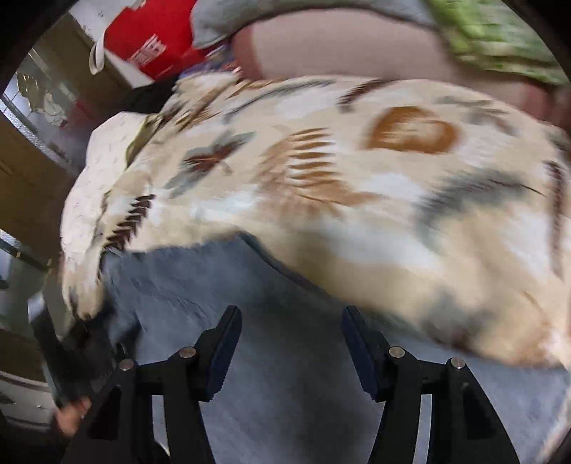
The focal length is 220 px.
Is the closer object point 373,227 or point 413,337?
point 413,337

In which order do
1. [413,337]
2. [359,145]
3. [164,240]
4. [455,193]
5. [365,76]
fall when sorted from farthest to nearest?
1. [365,76]
2. [164,240]
3. [359,145]
4. [455,193]
5. [413,337]

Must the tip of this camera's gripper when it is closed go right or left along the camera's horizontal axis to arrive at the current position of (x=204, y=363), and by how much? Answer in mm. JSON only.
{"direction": "left", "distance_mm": 33}

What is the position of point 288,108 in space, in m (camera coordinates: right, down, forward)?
(-0.001, -0.235, 0.306)

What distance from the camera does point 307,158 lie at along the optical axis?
0.250 metres

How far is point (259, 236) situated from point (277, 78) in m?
0.420

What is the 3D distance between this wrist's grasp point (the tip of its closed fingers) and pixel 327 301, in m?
0.057

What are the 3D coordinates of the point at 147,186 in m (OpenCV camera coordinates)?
(-0.262, -0.121, 0.333)

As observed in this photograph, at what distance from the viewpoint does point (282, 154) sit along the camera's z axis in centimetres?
26.5

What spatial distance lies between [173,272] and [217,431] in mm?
181

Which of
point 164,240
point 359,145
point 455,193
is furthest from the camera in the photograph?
point 164,240

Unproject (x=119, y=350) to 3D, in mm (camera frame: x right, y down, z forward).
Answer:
(-196, 114, 177)

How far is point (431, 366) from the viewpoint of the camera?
0.067m

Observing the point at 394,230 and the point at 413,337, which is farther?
the point at 394,230

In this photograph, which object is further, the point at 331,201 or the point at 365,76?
the point at 365,76

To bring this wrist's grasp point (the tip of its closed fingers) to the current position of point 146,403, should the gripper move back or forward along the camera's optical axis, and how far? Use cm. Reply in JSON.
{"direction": "back", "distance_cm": 7.5}

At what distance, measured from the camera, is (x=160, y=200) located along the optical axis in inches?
12.11

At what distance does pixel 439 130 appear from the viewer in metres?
0.211

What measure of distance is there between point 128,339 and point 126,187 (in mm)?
272

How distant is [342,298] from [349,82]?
1.255 feet

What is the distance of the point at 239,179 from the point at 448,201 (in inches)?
9.74

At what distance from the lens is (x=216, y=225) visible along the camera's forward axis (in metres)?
0.246

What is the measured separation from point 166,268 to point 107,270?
116mm

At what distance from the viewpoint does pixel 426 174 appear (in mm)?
195

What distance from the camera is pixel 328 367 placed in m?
0.155

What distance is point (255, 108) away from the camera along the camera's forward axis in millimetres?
335

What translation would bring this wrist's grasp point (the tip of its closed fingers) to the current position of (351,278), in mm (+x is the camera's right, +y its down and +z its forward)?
(52, -13, 53)
